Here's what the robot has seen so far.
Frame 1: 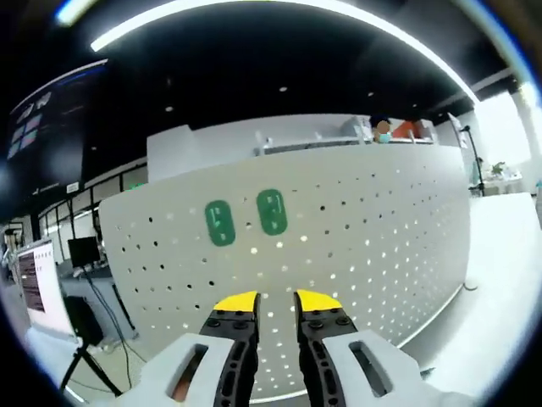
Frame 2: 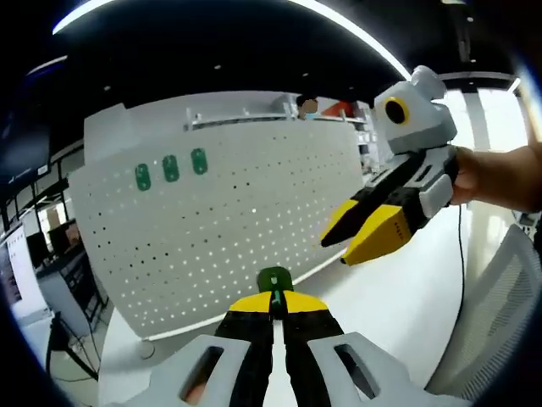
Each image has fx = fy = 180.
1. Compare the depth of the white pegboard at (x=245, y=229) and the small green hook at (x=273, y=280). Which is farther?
the white pegboard
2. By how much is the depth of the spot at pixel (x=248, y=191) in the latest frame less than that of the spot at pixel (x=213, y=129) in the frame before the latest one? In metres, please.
2.28 meters
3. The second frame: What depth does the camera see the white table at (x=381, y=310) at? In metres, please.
0.25 meters
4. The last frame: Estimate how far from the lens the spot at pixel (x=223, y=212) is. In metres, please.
0.31 meters
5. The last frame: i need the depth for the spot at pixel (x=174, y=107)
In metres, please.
2.21 meters
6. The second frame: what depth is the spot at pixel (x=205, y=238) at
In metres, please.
0.30 meters
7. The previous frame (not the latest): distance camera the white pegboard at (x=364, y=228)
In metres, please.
0.19 meters
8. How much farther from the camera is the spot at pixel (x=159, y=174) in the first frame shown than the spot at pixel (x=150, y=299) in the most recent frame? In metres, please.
2.05 meters
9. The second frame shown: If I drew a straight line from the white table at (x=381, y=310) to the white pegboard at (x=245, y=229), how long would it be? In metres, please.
0.31 meters
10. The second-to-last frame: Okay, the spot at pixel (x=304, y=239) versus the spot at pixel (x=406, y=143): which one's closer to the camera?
the spot at pixel (x=304, y=239)
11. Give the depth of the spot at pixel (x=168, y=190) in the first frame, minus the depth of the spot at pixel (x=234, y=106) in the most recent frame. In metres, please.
-2.54 meters
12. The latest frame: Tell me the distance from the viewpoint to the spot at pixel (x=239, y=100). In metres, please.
2.73 meters
